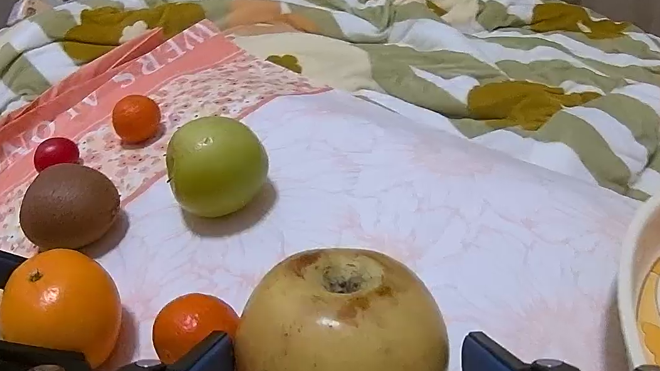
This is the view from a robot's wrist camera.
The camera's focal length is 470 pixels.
Prompt: Which direction, as seen by the camera, would carry the yellowish apple toward the green fruit near (218, 163) rather than away from it: left or right? Answer in JSON.
Response: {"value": "left"}

Prompt: Suppose the brown kiwi-like fruit near (72, 203) gets packed so it sits right over the yellowish apple. In the photo, does the brown kiwi-like fruit near (72, 203) move left or right? Answer in JSON.
Response: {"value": "right"}

Prompt: If depth keying removed only the more distant of the brown kiwi-like fruit near (72, 203) and the yellowish apple, would the yellowish apple stay in the picture? Answer in JSON.
Response: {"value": "yes"}

Prompt: A person faces the camera. To push the green fruit near (218, 163) toward the brown kiwi-like fruit near (72, 203), which way should they slide it, their right or left? Answer in JSON.
Response: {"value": "right"}

